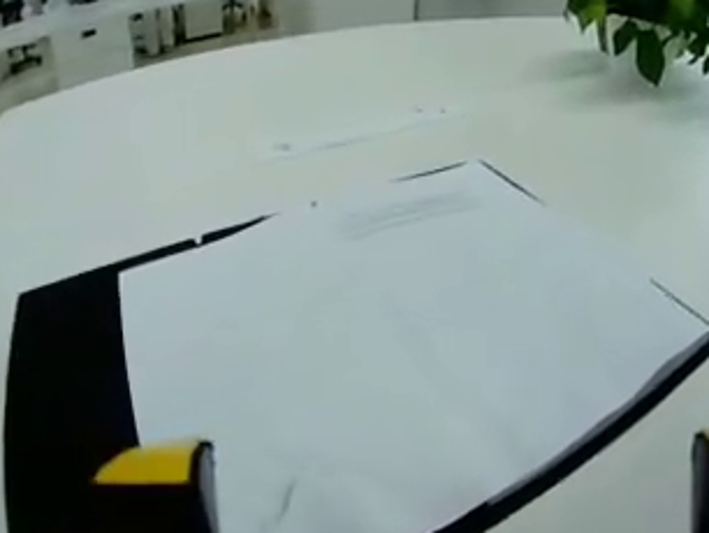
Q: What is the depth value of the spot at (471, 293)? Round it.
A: 33 centimetres
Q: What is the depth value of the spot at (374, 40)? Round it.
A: 98 centimetres
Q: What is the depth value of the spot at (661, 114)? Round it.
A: 64 centimetres
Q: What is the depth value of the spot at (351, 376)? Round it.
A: 29 centimetres
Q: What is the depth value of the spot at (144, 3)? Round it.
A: 200 centimetres
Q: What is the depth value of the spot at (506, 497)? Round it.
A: 23 centimetres
